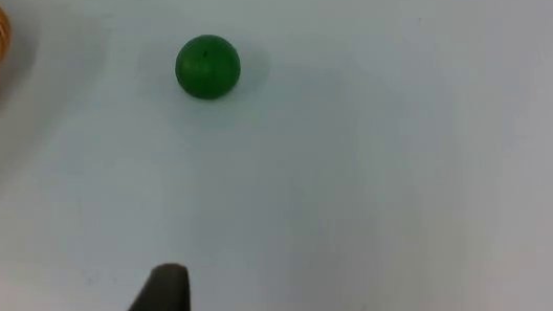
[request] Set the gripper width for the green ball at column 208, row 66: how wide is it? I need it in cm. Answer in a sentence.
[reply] The width of the green ball at column 208, row 66 is 4.4 cm.
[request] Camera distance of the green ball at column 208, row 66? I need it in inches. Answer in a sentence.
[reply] The green ball at column 208, row 66 lies at roughly 16.6 in from the camera.
